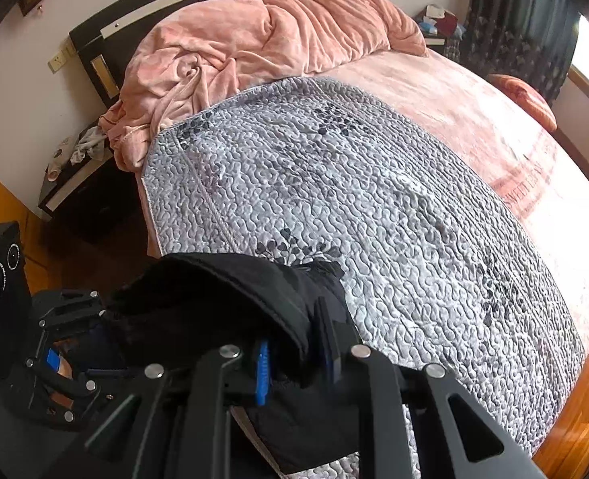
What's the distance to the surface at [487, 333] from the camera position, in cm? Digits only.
35.7

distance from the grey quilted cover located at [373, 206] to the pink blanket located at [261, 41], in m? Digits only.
0.662

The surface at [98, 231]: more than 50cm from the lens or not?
Yep

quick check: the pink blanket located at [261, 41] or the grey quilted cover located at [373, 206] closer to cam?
grey quilted cover

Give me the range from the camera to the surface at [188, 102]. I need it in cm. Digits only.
60.3

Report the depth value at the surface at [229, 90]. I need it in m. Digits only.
0.634

